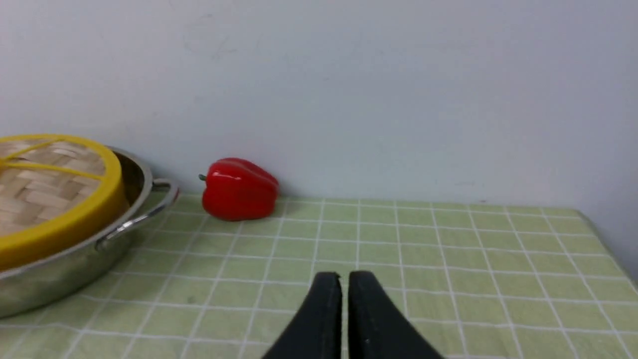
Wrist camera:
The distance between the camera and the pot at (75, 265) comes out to 40.6 cm.
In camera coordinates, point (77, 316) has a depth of 41.8 cm.
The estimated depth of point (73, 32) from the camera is 51.2 cm.
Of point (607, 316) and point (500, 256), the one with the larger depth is point (500, 256).
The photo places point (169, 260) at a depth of 49.3 cm.
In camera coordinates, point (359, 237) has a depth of 52.9 cm.
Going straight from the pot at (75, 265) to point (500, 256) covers 42.4 cm.
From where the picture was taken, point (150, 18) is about 49.7 cm away.
